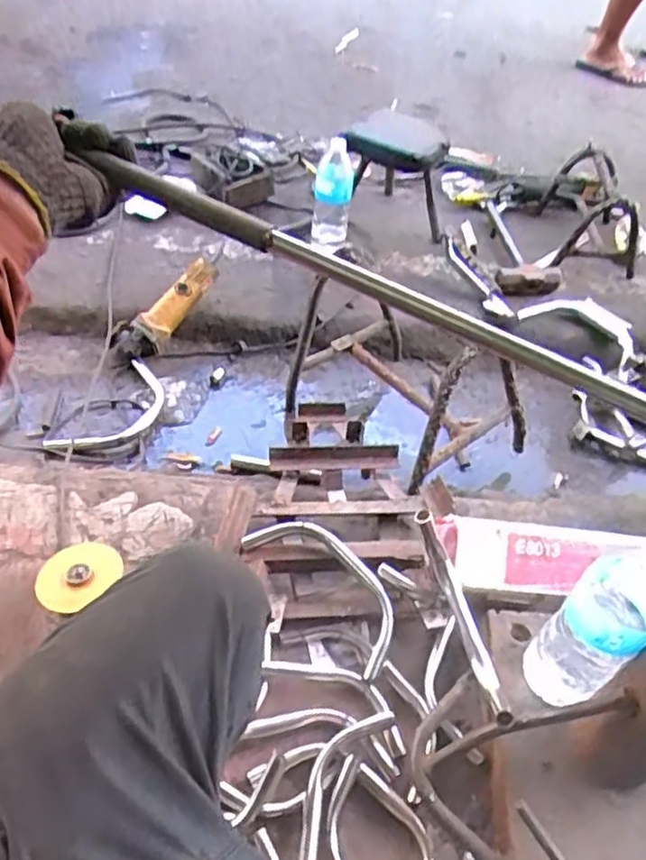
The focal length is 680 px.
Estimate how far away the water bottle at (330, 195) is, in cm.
150.4
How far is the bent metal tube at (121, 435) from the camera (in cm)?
123.5
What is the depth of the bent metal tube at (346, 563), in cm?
82.2
